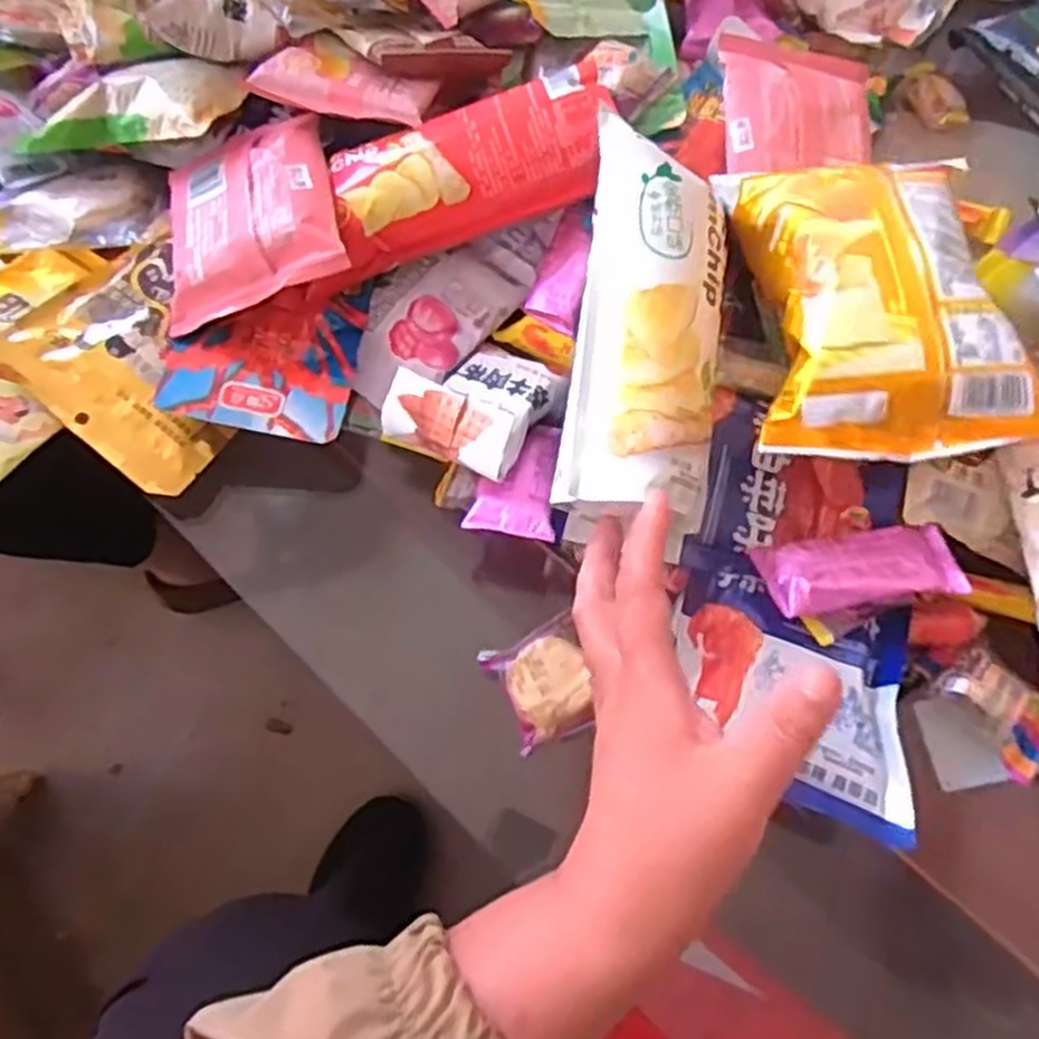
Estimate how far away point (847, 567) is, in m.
0.414
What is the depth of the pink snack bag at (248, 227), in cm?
49.5
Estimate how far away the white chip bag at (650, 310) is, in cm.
42.3
